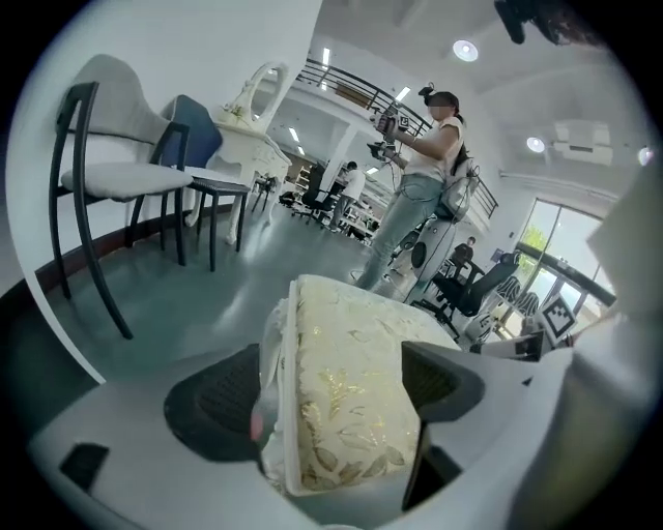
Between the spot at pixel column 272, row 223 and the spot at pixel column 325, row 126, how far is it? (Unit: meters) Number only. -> 3.987
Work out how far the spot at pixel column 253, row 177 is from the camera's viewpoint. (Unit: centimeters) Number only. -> 93.1
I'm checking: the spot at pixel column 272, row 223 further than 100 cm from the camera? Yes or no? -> yes
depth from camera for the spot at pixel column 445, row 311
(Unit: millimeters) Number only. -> 1430
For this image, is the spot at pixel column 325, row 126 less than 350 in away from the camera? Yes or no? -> yes
